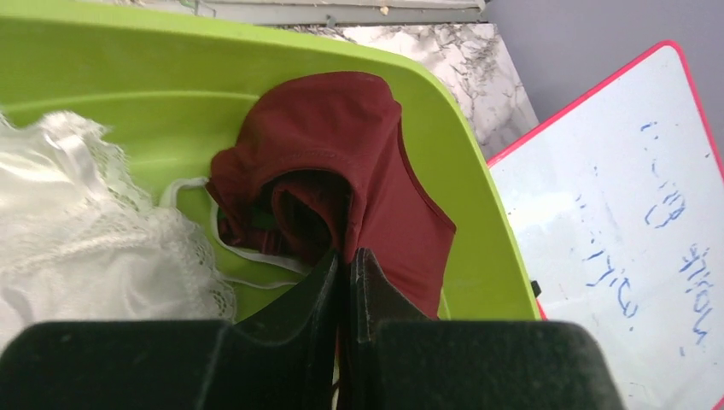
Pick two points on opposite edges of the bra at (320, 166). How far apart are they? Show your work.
Actual span ~ 11.4 cm
Opposite edges: (238, 137), (441, 210)
Span in the image = sqrt((441 - 238)**2 + (210 - 137)**2) = 216 px
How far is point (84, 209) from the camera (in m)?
0.126
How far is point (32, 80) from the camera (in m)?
0.119
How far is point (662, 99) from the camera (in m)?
0.389
